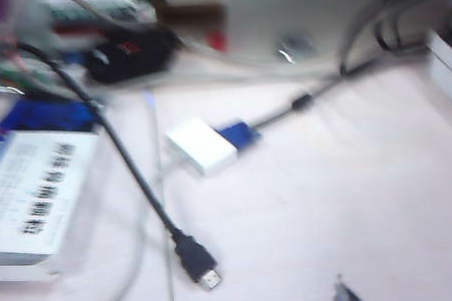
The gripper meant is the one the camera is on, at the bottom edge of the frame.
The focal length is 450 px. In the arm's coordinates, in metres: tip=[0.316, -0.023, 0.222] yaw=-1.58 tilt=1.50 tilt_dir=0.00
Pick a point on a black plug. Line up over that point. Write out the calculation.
Black plug: pixel (200, 260)
Going straight down, the gripper lands: below the image
Offset right in the image: about -0.003 m
Offset up in the image: about 0.159 m
Image right, in the arm's axes = (cos(yaw), sin(yaw)) = (cos(-1.58), sin(-1.58)) = (-0.009, -1.000)
Image up, in the arm's axes = (-sin(yaw), cos(yaw)) = (1.000, -0.009)
Move = offset right * image right + offset up * image up = -0.003 * (-0.009, -1.000) + 0.159 * (1.000, -0.009) = (0.159, 0.002) m
Goal = tip + move = (0.316, -0.023) + (0.159, 0.002) = (0.475, -0.021) m
Distance to move = sqrt(0.159^2 + 0.002^2) = 0.159 m
Lined up before moving (within 0.02 m)? 0.159 >= 0.02, so no
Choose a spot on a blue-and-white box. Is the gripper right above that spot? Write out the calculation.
Blue-and-white box: pixel (14, 196)
Going straight down, the gripper lands: below the image
Offset right in the image: about -0.154 m
Offset up in the image: about 0.214 m
Image right, in the arm's axes = (cos(yaw), sin(yaw)) = (cos(-1.58), sin(-1.58)) = (-0.009, -1.000)
Image up, in the arm's axes = (-sin(yaw), cos(yaw)) = (1.000, -0.009)
Move = offset right * image right + offset up * image up = -0.154 * (-0.009, -1.000) + 0.214 * (1.000, -0.009) = (0.215, 0.152) m
Goal = tip + move = (0.316, -0.023) + (0.215, 0.152) = (0.531, 0.129) m
Distance to move = sqrt(0.215^2 + 0.152^2) = 0.263 m
Lined up (within 0.02 m)? 0.263 >= 0.02, so no
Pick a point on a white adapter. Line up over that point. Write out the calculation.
White adapter: pixel (202, 148)
Going straight down, the gripper lands: below the image
Offset right in the image: about -0.003 m
Offset up in the image: about 0.280 m
Image right, in the arm's axes = (cos(yaw), sin(yaw)) = (cos(-1.58), sin(-1.58)) = (-0.009, -1.000)
Image up, in the arm's axes = (-sin(yaw), cos(yaw)) = (1.000, -0.009)
Move = offset right * image right + offset up * image up = -0.003 * (-0.009, -1.000) + 0.280 * (1.000, -0.009) = (0.280, 0.000) m
Goal = tip + move = (0.316, -0.023) + (0.280, 0.000) = (0.596, -0.023) m
Distance to move = sqrt(0.280^2 + 0.000^2) = 0.280 m
Lined up before moving (within 0.02 m)? 0.280 >= 0.02, so no
